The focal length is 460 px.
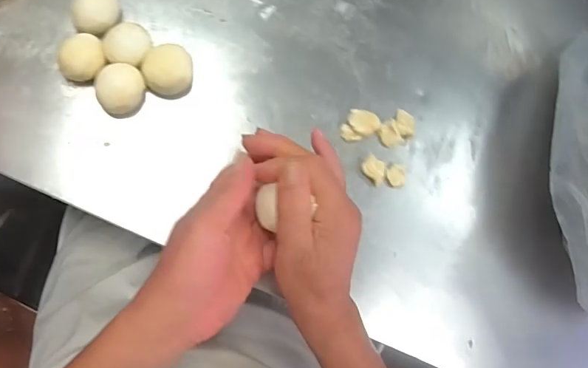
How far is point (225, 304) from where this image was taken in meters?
0.31

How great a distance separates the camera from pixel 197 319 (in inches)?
11.11

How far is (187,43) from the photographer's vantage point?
1.376ft

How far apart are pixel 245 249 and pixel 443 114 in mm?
284

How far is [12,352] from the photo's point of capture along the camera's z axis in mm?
480

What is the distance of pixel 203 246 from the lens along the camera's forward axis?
0.28m

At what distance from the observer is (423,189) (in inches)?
18.25

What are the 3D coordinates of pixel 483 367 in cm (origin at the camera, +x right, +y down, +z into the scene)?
(23.3, 19.6, 46.5)

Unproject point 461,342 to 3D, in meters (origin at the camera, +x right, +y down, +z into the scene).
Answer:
(0.195, 0.164, 0.461)

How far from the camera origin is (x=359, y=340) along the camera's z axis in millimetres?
349

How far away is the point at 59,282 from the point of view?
48.4cm

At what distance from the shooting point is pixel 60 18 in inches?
15.33

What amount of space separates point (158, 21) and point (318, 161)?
0.22 meters

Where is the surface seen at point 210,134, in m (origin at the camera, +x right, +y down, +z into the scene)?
(-0.076, -0.046, 0.413)

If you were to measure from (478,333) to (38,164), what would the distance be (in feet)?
1.62
